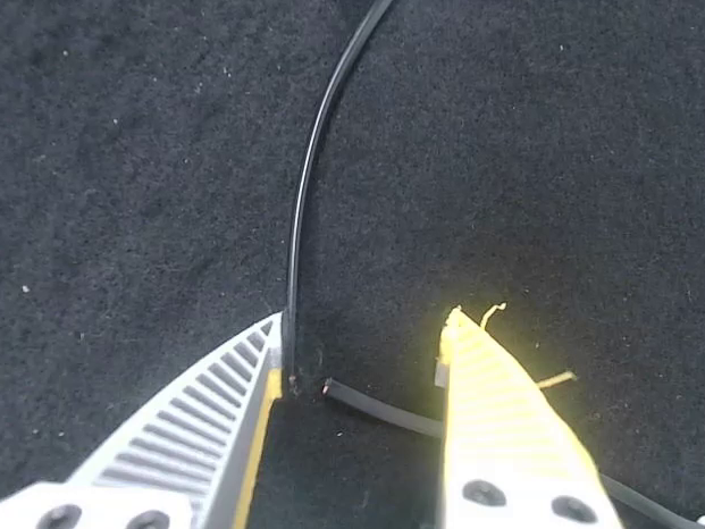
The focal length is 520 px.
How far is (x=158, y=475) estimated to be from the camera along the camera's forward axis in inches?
3.29

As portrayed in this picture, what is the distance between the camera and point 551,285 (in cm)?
16.7

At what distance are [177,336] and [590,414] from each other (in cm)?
12.9

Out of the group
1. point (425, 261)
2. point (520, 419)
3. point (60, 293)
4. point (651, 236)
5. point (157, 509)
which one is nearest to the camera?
point (157, 509)

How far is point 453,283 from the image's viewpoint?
0.519 ft

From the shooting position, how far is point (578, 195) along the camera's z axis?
17.2 cm

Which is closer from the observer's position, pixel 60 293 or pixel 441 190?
pixel 60 293

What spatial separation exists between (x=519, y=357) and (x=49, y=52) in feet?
0.525

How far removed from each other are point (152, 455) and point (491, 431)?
0.058 metres

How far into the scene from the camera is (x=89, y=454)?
0.130 m

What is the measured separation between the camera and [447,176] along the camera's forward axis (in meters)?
0.161

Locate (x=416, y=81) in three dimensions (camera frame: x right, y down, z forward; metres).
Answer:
(0.020, -0.057, 0.161)

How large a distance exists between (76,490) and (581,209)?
15.9cm

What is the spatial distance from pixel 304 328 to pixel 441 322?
0.041 meters

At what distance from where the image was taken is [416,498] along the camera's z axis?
150 millimetres

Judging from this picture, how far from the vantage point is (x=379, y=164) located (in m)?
0.156

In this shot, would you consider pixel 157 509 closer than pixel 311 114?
Yes

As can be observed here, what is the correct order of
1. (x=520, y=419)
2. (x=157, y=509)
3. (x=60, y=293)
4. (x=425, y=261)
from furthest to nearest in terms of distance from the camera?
(x=425, y=261) > (x=60, y=293) > (x=520, y=419) > (x=157, y=509)

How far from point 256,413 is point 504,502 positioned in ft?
0.169

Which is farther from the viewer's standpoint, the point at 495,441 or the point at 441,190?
the point at 441,190

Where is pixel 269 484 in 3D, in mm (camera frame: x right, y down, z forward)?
(-22, 59, 140)

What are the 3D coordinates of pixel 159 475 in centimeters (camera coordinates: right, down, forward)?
(-3.1, 3.4, 8.4)

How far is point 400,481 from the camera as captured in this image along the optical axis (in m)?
0.149
